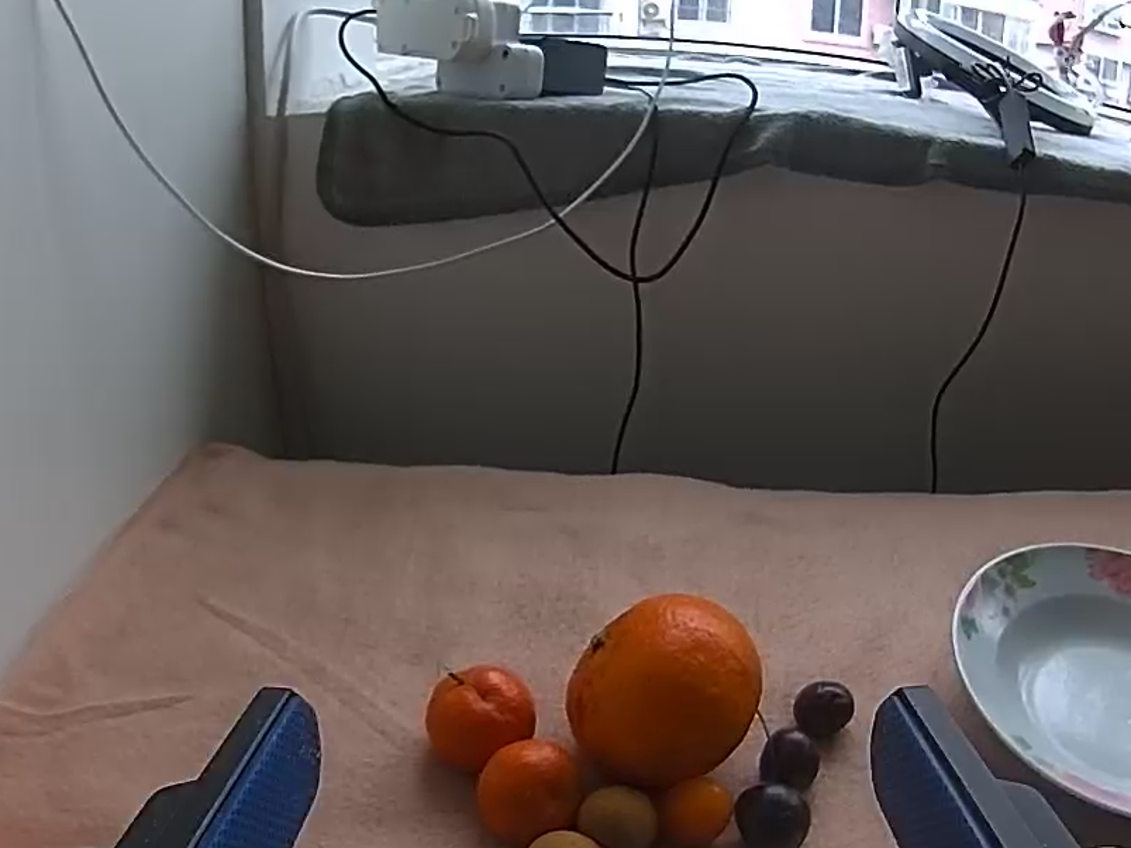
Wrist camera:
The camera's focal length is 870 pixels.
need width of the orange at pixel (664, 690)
about 71 millimetres
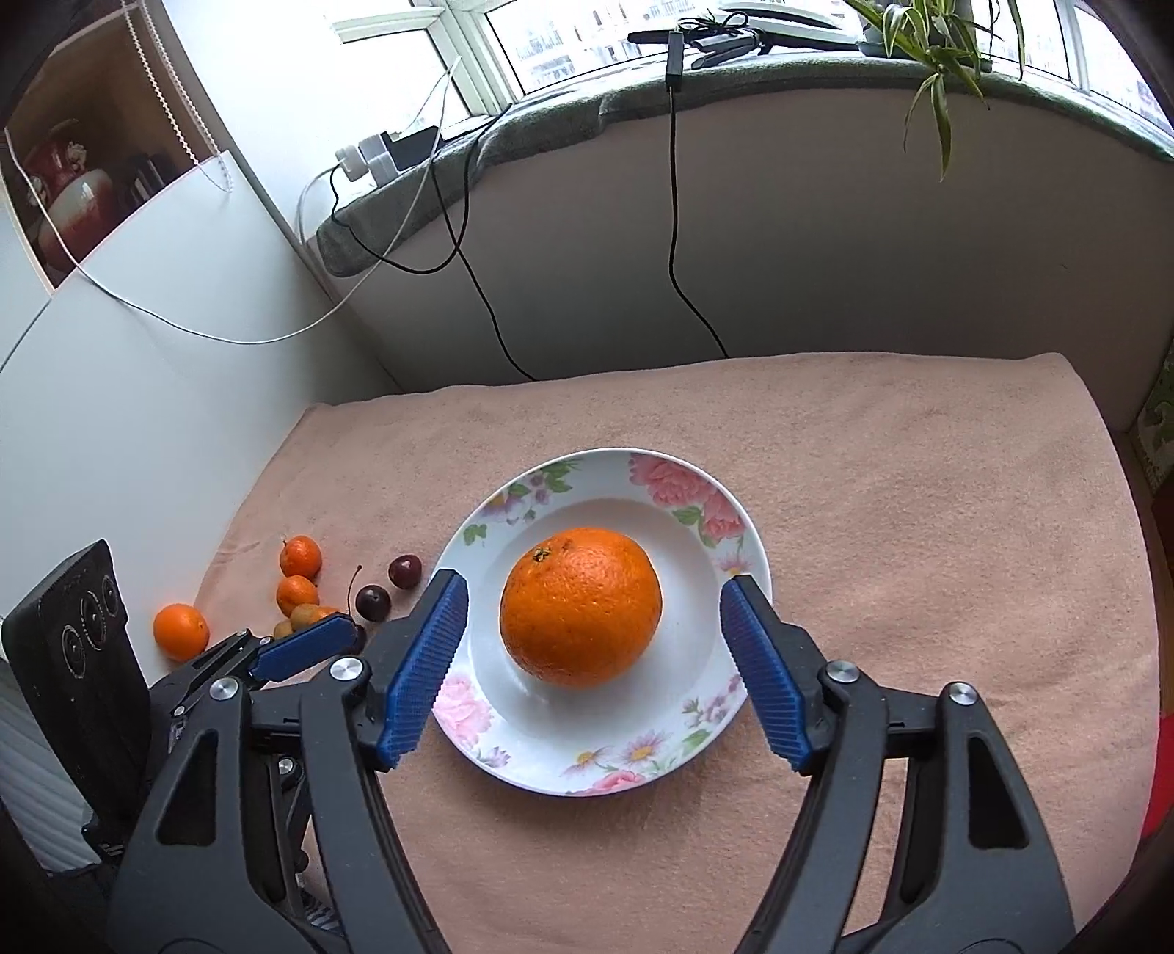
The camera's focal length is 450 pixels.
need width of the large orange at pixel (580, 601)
about 64 millimetres
